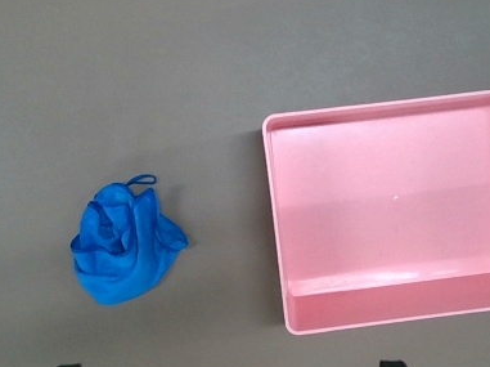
**Question:** Give the depth of the pink bin relative to the camera. Use centimeters.
**Answer:** It's 62.9 centimeters away.

**Question:** Do you know how wide the blue cloth is? Use centimeters.
**Answer:** 12.6 centimeters

**Question:** distance the pink bin at pixel (x=421, y=207) and the blue cloth at pixel (x=126, y=246)
Use centimeters.
**Answer:** I'd say 36.7 centimeters.

